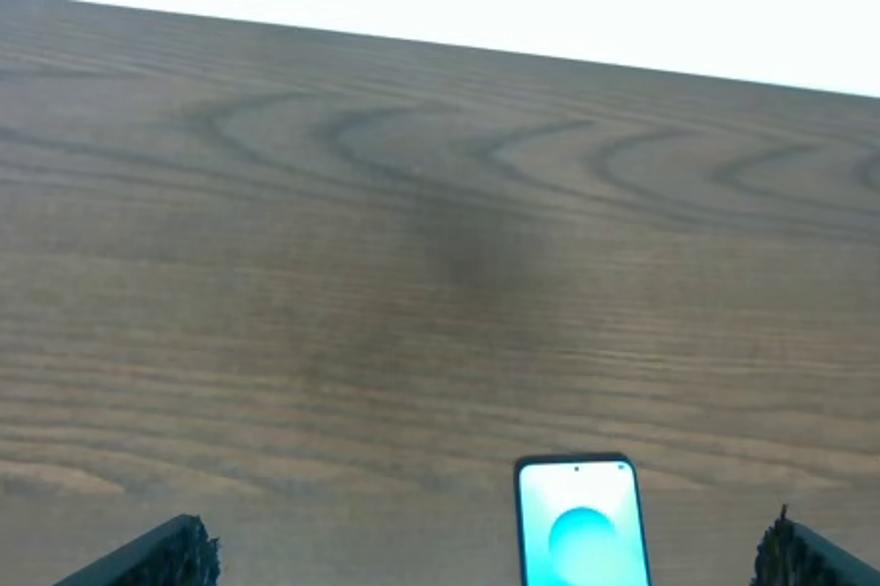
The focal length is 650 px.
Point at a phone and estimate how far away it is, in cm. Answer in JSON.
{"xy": [581, 537], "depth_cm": 38.1}
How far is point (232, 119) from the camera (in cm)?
45.8
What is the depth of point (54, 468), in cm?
35.0
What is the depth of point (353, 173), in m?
0.459
